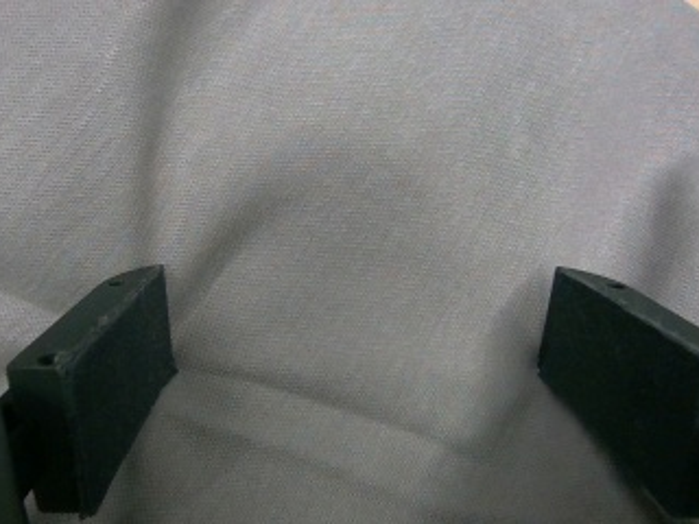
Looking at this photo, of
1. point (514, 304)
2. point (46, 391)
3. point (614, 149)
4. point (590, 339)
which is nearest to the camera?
point (46, 391)

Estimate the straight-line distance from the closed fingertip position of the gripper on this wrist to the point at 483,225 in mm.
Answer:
37

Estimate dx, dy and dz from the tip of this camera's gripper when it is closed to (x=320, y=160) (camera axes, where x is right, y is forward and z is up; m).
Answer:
(-0.009, 0.004, 0.033)

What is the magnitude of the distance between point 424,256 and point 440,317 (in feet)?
0.050

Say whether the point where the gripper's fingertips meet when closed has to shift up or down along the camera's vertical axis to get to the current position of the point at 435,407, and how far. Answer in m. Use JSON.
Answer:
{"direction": "down", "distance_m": 0.023}

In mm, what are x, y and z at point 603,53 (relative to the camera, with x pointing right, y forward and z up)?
(78, 152, 64)

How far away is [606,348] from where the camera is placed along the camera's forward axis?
87mm

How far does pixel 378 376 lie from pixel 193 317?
0.141 ft

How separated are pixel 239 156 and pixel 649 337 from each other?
0.296ft

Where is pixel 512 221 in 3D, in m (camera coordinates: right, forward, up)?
(0.041, 0.123, 0.010)

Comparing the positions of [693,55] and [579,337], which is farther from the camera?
[693,55]

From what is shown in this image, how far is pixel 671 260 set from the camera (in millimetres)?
130

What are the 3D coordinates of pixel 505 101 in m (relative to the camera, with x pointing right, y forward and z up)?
(0.043, 0.136, 0.045)

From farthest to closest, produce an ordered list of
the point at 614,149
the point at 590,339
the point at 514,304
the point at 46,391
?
1. the point at 614,149
2. the point at 514,304
3. the point at 590,339
4. the point at 46,391

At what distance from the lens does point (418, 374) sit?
10.3cm

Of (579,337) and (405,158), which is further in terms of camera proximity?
(405,158)

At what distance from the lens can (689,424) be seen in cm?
7.3

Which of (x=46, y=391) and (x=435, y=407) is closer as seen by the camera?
(x=46, y=391)

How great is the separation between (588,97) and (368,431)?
0.114 meters

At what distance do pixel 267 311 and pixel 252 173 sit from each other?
0.033 meters

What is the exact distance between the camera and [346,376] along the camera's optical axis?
102mm

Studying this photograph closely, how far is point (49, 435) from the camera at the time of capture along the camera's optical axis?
6.2cm

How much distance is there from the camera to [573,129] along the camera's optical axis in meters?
0.137

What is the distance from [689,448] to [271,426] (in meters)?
0.071

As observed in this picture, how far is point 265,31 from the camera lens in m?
0.131

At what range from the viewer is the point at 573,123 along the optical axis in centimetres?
13.8

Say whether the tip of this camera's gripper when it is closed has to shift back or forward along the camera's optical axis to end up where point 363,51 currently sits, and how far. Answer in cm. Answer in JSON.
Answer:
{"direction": "forward", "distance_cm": 2.1}
